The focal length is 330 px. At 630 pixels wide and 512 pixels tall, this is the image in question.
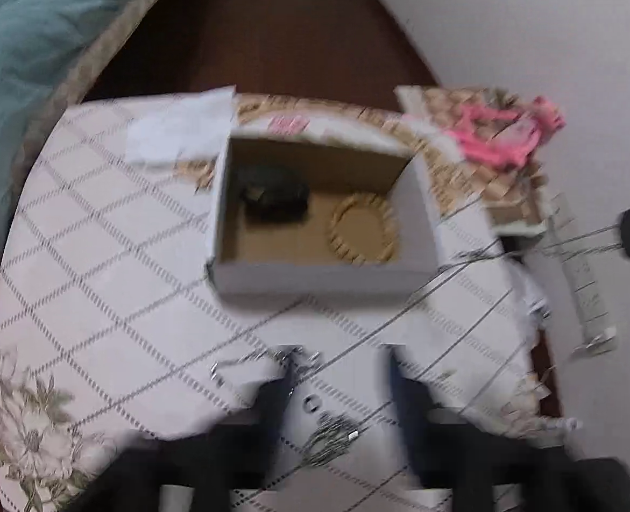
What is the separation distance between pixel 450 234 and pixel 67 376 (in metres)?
0.413

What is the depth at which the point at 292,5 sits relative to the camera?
1.461 m

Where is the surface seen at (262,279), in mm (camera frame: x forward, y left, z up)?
(239, 38, -17)

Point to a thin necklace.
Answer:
[473,256]

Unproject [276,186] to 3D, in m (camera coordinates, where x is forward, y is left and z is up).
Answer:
(0.266, 0.032, 0.057)

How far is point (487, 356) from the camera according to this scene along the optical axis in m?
0.297

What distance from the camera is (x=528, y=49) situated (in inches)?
28.34

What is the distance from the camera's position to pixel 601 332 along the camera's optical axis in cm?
57.6

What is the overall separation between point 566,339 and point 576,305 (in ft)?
0.334

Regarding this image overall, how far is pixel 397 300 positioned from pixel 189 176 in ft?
0.791

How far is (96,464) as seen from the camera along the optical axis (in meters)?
0.181

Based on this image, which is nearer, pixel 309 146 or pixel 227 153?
pixel 227 153

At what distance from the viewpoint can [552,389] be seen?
2.311ft

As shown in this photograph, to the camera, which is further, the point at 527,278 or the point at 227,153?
the point at 527,278

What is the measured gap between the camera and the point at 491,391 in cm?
28.1

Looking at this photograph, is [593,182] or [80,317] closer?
[80,317]

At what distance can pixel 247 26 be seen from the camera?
1260mm

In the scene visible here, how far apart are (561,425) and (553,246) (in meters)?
0.497
